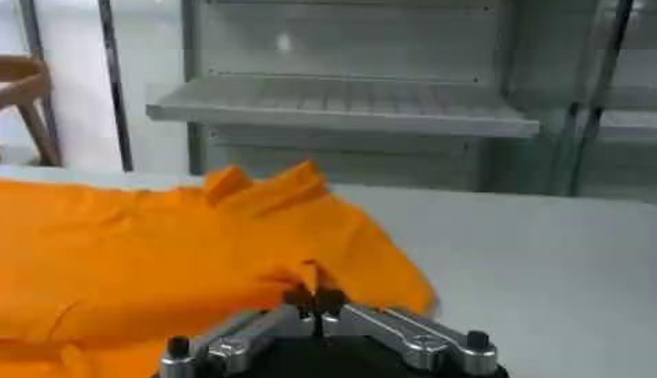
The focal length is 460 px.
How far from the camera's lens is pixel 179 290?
315mm

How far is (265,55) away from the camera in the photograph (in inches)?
53.76

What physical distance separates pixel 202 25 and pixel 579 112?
1020 mm

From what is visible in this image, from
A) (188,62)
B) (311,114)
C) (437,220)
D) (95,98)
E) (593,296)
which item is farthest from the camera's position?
(95,98)

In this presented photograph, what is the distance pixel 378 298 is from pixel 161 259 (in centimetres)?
17.2

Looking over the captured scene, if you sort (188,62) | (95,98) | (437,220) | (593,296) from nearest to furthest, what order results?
(593,296)
(437,220)
(188,62)
(95,98)

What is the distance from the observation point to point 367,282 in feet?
1.11

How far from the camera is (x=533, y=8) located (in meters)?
1.13

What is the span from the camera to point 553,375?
0.870 ft

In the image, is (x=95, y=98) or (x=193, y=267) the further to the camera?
(x=95, y=98)

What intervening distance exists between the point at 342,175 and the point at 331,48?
38.1 centimetres

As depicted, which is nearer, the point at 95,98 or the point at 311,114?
the point at 311,114

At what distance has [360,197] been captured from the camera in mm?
481

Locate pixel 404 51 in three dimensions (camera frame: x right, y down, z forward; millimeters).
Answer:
(217, -394, 1332)

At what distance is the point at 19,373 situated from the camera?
0.785ft

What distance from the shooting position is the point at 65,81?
5.560 feet

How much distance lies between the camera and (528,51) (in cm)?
114.3

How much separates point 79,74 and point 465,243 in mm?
1733

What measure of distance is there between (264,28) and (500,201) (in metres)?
1.05

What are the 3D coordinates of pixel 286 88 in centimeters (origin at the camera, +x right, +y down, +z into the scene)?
(-11.7, -27.6, 126.0)

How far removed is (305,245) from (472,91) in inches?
41.30

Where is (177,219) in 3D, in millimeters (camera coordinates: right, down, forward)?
(-140, 28, 415)

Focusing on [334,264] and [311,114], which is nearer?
[334,264]
